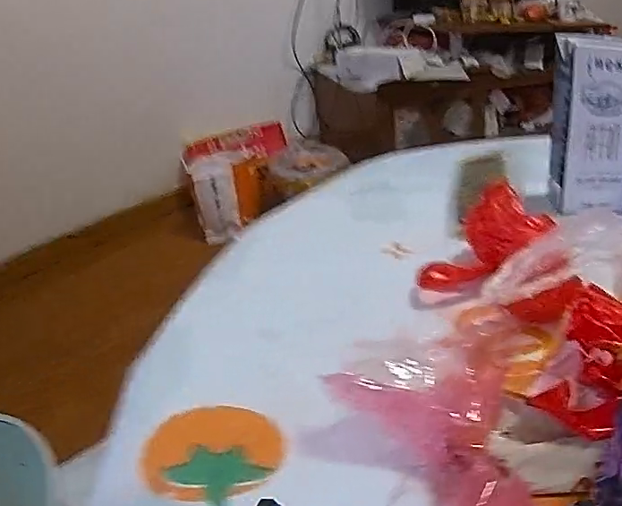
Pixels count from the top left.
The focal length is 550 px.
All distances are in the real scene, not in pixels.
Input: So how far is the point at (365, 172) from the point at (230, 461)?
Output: 30.3 cm
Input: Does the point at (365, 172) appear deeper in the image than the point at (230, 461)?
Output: yes
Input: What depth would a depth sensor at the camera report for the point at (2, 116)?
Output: 169.3 cm
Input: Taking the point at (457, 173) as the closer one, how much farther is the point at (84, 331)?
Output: 107.0 cm
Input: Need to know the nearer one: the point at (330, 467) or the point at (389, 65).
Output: the point at (330, 467)
